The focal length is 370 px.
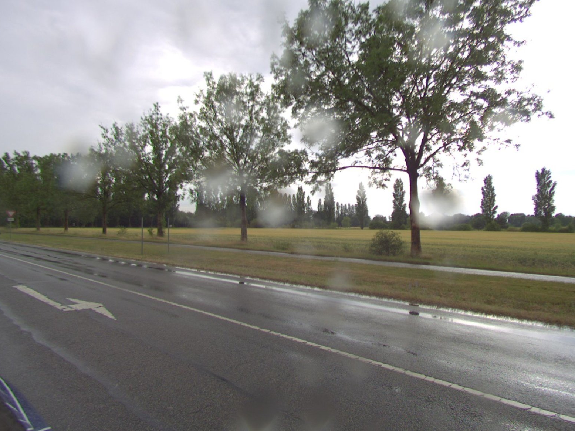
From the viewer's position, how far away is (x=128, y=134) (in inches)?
1369

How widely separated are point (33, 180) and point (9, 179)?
37.2ft

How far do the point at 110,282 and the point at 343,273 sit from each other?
22.5 feet

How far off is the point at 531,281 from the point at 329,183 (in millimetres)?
13157

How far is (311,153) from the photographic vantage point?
56.1 feet

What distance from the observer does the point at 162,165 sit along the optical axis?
35.1 metres

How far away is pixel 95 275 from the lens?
11.0 meters

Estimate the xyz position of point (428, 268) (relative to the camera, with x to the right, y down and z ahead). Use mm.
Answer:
(5722, 2072, 14632)

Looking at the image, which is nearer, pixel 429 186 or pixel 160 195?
pixel 429 186

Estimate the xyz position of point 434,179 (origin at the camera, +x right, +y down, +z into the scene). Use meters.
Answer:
(8.01, -1.92, 19.66)

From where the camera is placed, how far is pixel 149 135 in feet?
120

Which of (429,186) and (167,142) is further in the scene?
(167,142)

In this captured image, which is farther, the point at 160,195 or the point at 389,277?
the point at 160,195

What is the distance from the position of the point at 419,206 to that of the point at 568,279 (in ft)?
23.9

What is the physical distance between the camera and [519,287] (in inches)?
357

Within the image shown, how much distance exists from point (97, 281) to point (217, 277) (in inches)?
121

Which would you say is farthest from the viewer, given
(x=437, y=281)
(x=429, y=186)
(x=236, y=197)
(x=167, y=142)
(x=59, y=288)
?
(x=167, y=142)

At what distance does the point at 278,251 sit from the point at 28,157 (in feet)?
207

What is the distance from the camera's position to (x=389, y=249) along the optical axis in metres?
19.1

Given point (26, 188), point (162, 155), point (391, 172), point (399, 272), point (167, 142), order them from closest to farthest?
point (399, 272) < point (391, 172) < point (167, 142) < point (162, 155) < point (26, 188)

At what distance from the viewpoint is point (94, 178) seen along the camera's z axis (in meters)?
43.6

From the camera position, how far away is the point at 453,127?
10682 millimetres

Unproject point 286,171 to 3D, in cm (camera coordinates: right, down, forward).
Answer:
(-3, -246, 2139)
